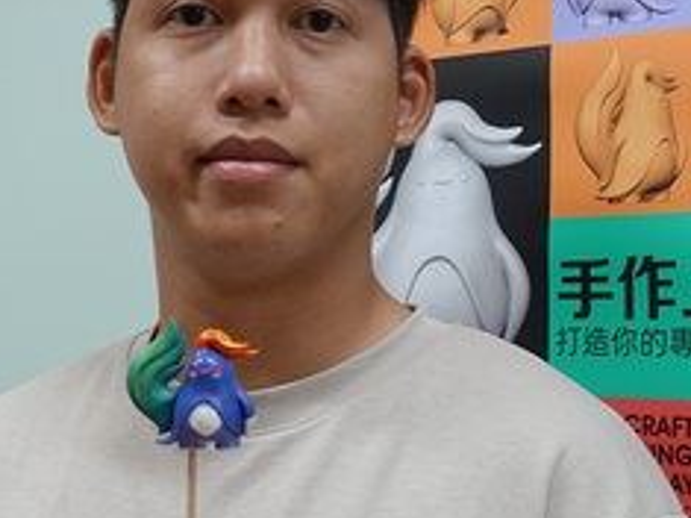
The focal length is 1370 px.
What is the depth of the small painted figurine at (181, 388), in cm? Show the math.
Edges: (175, 320), (176, 445)
Actual size ≈ 4.5 cm
Size in pixels = √((176 - 175)² + (445 - 320)²) = 125 px
Depth = focal length × actual size / size in pixels = 1370 × 4.5 / 125 = 49.3 cm
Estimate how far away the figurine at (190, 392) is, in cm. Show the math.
Edges: (175, 320), (175, 445)
Actual size ≈ 4.5 cm
Size in pixels = 445 - 320 = 125 px
Depth = focal length × actual size / size in pixels = 1370 × 4.5 / 125 = 49.3 cm
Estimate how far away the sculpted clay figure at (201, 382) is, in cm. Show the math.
Edges: (175, 321), (175, 445)
Actual size ≈ 4.4 cm
Size in pixels = 445 - 321 = 124 px
Depth = focal length × actual size / size in pixels = 1370 × 4.4 / 124 = 48.6 cm
